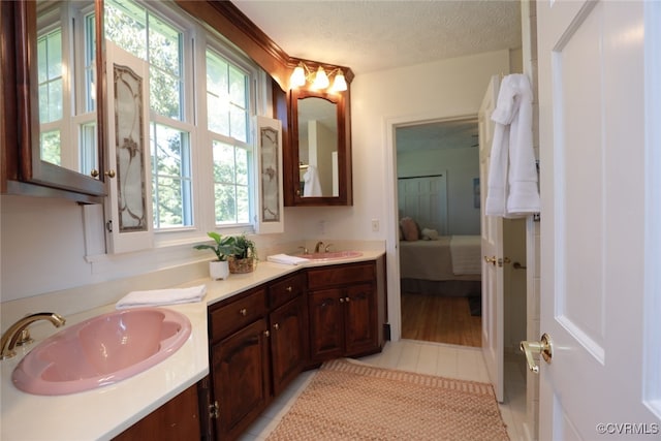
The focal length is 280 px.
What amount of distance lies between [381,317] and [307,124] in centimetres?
182

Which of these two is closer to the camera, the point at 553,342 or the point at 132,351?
the point at 553,342

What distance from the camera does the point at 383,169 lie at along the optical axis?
2.62 metres

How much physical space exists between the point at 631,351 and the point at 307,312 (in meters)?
1.85

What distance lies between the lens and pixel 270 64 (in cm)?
217

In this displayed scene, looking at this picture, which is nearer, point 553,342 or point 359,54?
point 553,342

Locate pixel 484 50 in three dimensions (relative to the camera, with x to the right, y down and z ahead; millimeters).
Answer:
(1246, -1375, 2275)

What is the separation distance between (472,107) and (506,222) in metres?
1.00

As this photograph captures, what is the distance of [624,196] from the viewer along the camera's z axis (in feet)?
1.26

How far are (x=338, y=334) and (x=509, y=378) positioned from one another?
1257 mm

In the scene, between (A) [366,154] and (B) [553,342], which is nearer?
(B) [553,342]

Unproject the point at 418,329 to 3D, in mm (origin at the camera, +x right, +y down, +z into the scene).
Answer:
(898, 1113, 2867)

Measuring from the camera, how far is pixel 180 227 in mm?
1707

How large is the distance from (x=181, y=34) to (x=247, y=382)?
2108mm

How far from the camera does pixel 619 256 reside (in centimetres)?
40

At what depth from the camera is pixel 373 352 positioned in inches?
92.0

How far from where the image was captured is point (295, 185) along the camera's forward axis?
2436 mm

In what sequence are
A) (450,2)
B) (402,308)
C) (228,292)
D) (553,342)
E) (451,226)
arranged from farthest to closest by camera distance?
(451,226)
(402,308)
(450,2)
(228,292)
(553,342)

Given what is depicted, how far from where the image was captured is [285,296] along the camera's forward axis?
1829 mm

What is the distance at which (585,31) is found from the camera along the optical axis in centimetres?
50

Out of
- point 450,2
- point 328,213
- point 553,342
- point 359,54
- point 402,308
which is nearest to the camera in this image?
point 553,342

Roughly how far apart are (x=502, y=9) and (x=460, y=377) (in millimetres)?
2487

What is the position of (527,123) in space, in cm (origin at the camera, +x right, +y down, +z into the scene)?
(90, -44, 129)
